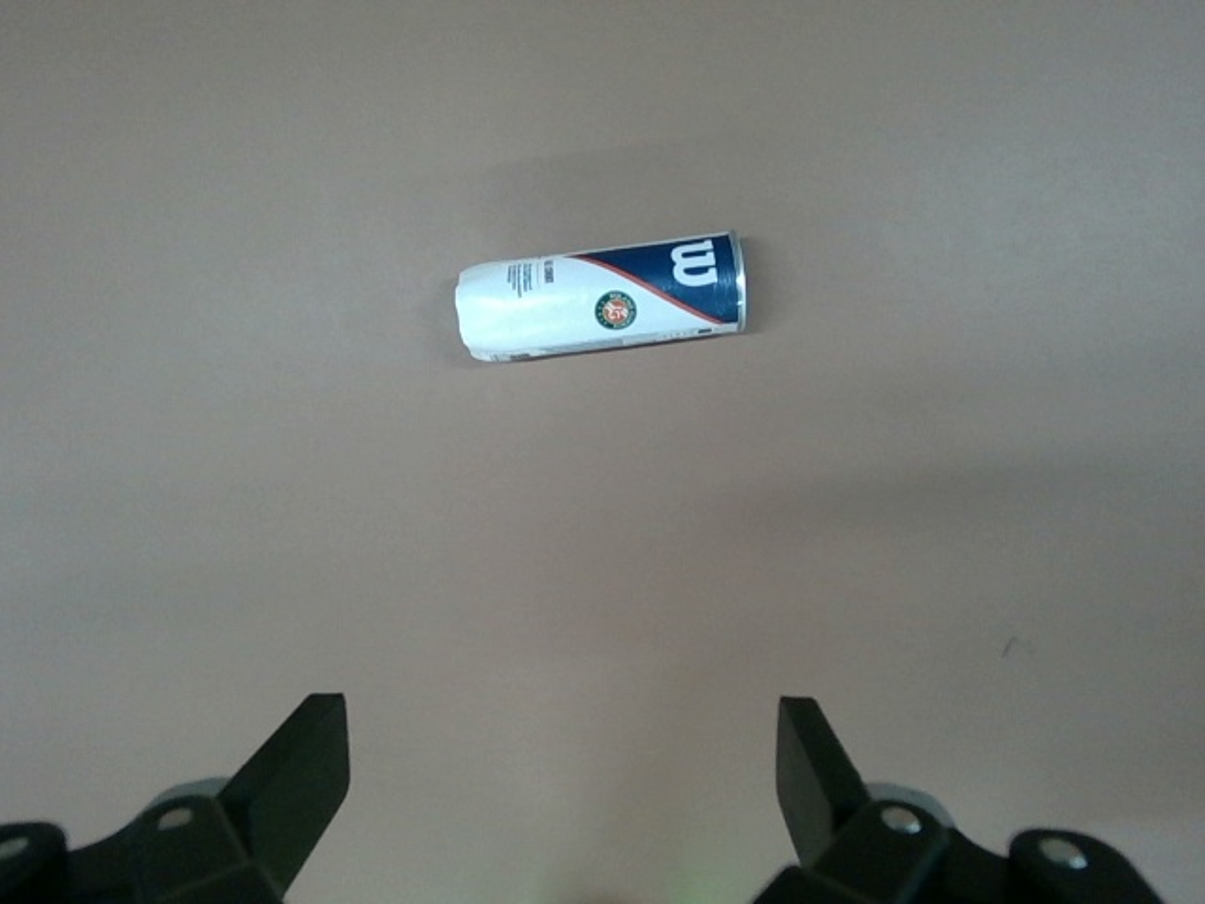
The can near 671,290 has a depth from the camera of 52.0 centimeters.
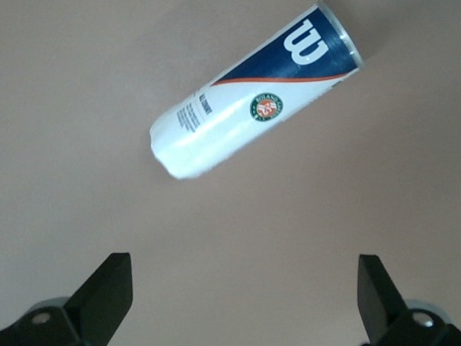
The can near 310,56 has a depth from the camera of 33.2 centimeters.
